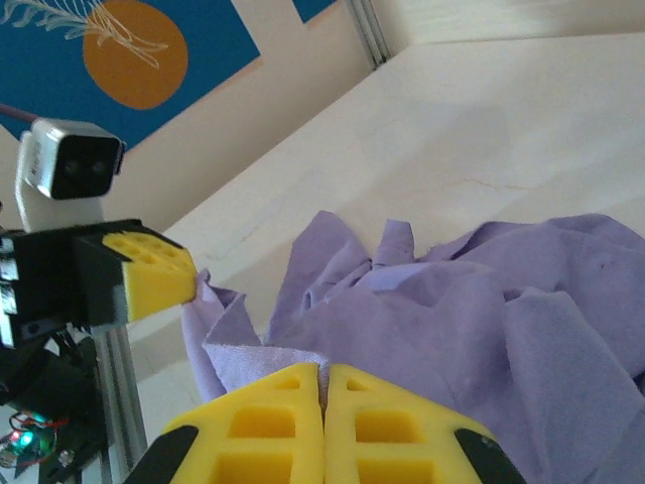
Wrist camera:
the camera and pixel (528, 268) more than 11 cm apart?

yes

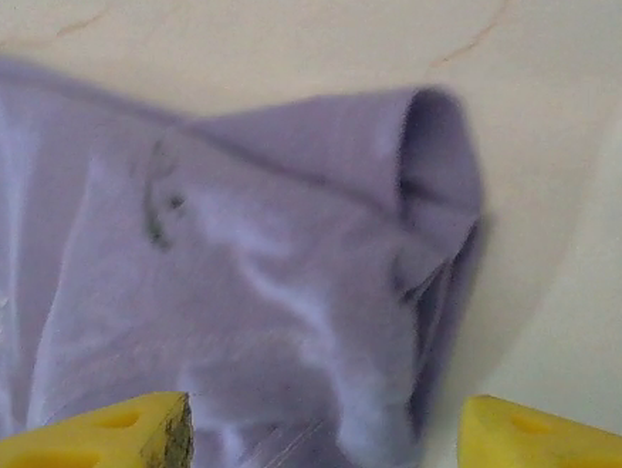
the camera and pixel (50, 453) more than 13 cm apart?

no

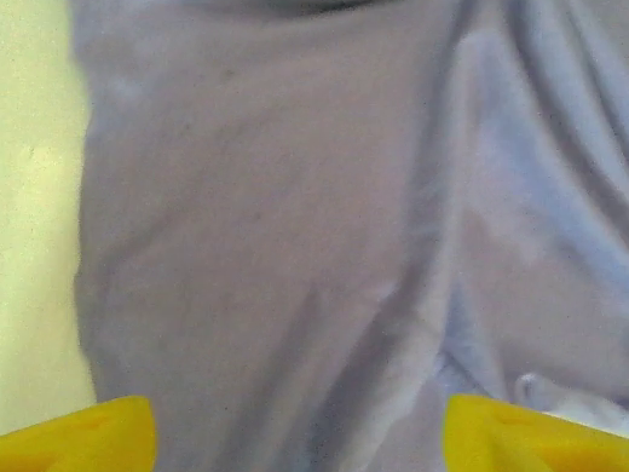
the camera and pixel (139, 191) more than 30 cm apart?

no

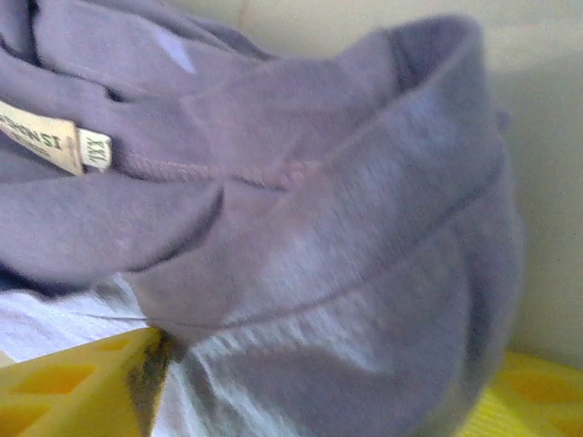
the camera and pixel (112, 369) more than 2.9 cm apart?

yes

